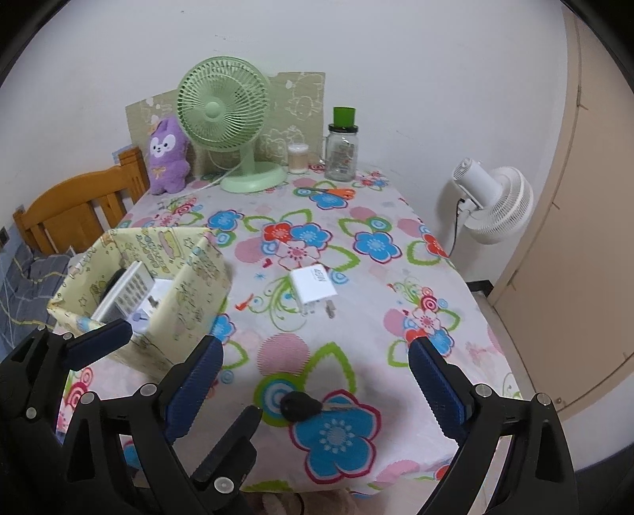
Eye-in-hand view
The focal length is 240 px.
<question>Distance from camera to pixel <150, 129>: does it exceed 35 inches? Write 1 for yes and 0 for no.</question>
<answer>0</answer>
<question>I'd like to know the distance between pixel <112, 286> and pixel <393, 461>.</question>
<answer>Looks like 15.4 inches.</answer>
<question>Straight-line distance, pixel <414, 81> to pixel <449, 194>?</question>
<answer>Estimated: 17.2 inches.</answer>
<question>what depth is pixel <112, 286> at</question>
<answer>About 9.9 inches.</answer>
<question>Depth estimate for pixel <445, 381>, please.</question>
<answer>2.9 inches.</answer>
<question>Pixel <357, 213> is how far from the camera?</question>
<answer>The depth is 18.2 inches.</answer>
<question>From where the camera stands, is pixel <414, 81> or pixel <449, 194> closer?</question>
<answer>That would be pixel <414, 81>.</answer>
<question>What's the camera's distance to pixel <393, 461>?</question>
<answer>Looks like 6.4 inches.</answer>
